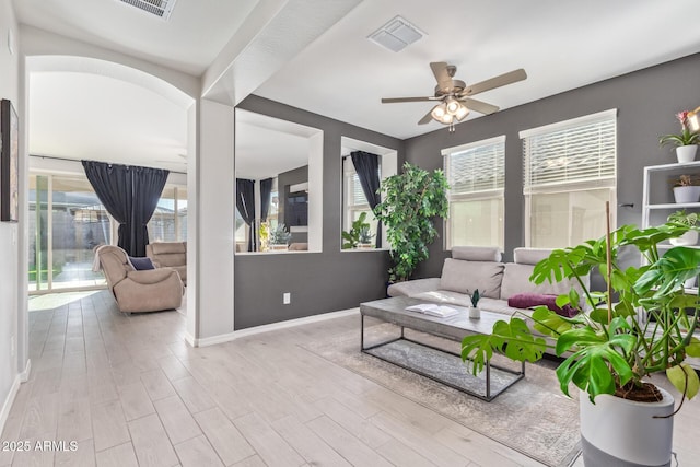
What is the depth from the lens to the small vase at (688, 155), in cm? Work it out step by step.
Edges: (675, 150), (697, 150)
Actual span across the line of sight ≈ 17.8 cm
Span in pixels = 697 - 675 = 22 px
Focal length ≈ 330 px
Depth = focal length * actual span / span in pixels = 330 * 17.8 / 22 = 267.0 cm
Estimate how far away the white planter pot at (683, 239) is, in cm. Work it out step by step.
Edges: (670, 238), (699, 237)
Actual span across the line of sight ≈ 24.0 cm
Span in pixels = sqrt((699 - 670)^2 + (238 - 237)^2) = 29 px
Depth = focal length * actual span / span in pixels = 330 * 24.0 / 29 = 273.1 cm
